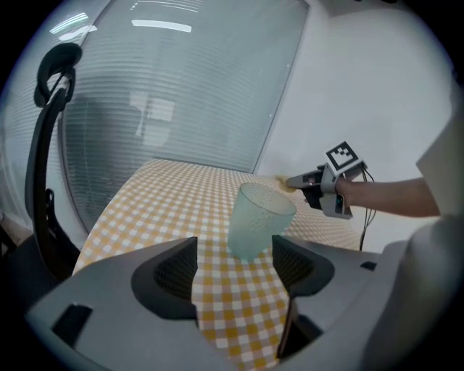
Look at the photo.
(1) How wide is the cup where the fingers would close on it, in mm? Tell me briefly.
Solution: The true width of the cup is 61 millimetres.
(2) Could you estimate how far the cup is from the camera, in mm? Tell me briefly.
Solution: The camera is separated from the cup by 106 millimetres.
